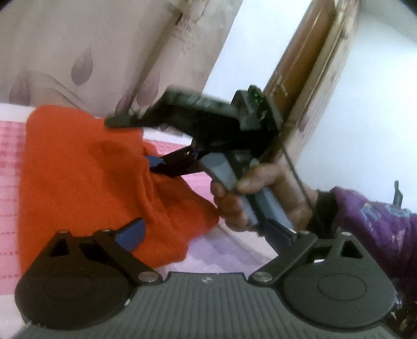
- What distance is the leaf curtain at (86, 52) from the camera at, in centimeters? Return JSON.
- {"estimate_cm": 30}
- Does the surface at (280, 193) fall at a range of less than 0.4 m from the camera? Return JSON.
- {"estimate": true}
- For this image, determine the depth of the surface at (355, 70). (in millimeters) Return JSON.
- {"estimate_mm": 1179}
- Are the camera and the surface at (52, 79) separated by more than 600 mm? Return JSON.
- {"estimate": false}
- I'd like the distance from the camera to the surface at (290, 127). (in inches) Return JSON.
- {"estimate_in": 50}
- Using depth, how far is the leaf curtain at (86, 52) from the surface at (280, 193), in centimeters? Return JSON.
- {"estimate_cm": 46}
